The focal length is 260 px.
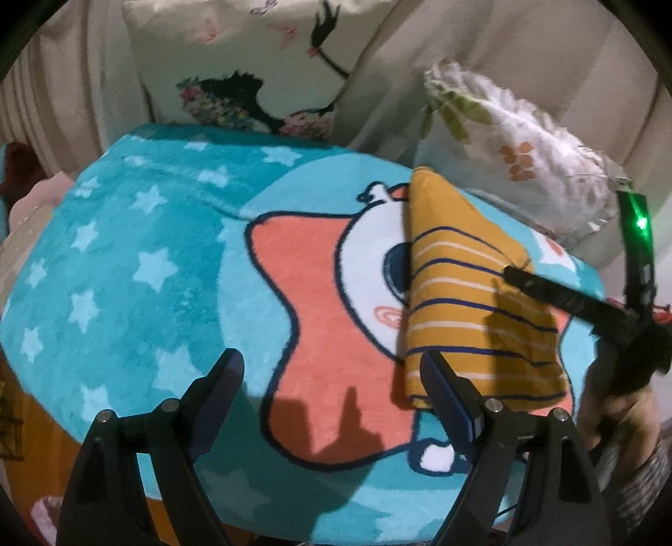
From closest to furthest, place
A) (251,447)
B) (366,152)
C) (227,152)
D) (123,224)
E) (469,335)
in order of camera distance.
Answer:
(251,447) < (469,335) < (123,224) < (227,152) < (366,152)

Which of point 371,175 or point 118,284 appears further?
point 371,175

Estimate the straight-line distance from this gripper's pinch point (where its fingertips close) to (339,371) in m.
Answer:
0.101

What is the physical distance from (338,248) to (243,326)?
132 mm

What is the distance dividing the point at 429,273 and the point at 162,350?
26.2 centimetres

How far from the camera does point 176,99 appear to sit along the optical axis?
0.282 m

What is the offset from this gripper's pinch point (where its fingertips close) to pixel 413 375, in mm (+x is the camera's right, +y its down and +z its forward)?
(66, 43, 62)

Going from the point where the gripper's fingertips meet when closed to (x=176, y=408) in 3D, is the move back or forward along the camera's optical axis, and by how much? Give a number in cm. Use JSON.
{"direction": "back", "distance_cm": 6.4}

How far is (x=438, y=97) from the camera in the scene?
0.920ft

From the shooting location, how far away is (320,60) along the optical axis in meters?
0.231

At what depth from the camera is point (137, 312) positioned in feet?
0.673

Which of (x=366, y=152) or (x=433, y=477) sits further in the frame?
(x=366, y=152)

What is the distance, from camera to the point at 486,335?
0.201 meters

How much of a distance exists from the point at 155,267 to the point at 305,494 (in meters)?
0.267

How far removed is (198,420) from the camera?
0.220 ft

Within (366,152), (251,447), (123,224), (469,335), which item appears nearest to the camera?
(251,447)

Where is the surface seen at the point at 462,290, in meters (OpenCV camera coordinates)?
(0.120, 0.009, 0.216)

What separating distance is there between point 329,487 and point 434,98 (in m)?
0.479

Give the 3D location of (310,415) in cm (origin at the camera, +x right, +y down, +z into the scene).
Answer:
(-1.9, 11.4, 19.6)

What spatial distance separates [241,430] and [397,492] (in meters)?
0.150

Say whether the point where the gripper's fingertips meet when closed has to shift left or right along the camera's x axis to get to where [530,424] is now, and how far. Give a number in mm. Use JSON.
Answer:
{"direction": "right", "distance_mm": 67}

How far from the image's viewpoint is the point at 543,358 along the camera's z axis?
20.6 centimetres

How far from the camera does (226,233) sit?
27.0 cm

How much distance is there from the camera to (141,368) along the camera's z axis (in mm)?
181

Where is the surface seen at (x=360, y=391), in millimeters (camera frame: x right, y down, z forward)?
(25, 98, 214)

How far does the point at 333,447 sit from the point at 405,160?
45.5cm

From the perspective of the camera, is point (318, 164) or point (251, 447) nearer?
point (251, 447)
